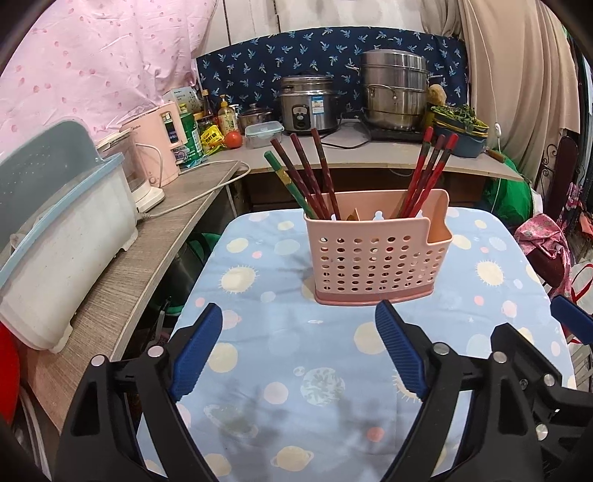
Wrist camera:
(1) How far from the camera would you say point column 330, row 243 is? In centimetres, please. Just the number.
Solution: 25.3
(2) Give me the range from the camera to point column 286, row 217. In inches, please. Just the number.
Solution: 20.2
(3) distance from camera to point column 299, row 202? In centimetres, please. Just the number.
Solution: 23.6
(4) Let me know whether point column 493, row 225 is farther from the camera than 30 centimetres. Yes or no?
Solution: Yes.
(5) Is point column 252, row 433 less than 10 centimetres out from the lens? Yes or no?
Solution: No.
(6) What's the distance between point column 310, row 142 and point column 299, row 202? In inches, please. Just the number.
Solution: 26.4
